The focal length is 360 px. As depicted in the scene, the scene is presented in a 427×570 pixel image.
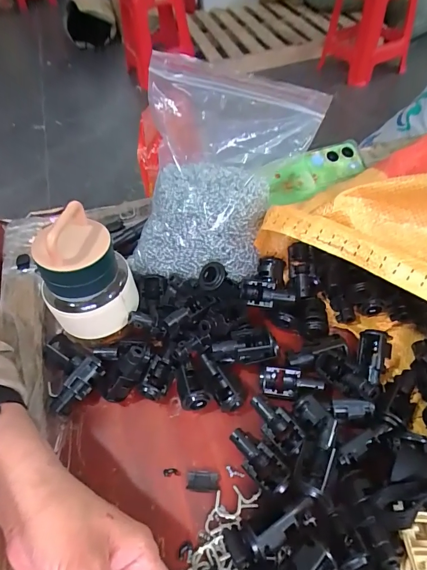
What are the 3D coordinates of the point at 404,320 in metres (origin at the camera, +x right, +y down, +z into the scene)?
(0.180, 0.034, 0.336)

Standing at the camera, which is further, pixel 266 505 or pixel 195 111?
pixel 195 111

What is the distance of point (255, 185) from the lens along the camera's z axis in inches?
13.16

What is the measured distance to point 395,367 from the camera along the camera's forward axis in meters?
0.323

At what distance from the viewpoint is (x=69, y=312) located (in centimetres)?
29.8

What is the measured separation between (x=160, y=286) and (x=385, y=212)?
0.704ft

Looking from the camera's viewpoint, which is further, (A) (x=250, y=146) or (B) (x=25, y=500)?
(A) (x=250, y=146)

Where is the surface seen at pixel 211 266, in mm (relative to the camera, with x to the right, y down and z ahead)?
(-2, -17, 319)

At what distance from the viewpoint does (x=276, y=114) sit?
347 mm

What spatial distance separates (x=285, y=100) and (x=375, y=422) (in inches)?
11.60

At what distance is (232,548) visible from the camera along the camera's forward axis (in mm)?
246

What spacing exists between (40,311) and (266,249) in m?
0.243

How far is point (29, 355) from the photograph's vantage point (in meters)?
0.332

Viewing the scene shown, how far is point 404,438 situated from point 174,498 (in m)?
0.176

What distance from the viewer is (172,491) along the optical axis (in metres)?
0.275

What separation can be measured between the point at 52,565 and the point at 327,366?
0.237m

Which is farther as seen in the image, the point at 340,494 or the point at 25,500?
the point at 340,494

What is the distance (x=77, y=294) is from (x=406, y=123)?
89.3 cm

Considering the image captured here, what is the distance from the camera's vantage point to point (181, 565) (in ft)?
0.804

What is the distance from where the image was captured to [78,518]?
202mm

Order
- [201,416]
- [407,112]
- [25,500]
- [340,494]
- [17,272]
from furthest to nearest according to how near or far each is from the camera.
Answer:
[407,112] > [17,272] > [201,416] > [340,494] > [25,500]

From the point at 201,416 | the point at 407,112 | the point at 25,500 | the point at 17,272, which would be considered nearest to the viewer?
the point at 25,500

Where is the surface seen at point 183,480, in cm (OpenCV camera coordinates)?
(-2.4, 15.3, 27.9)
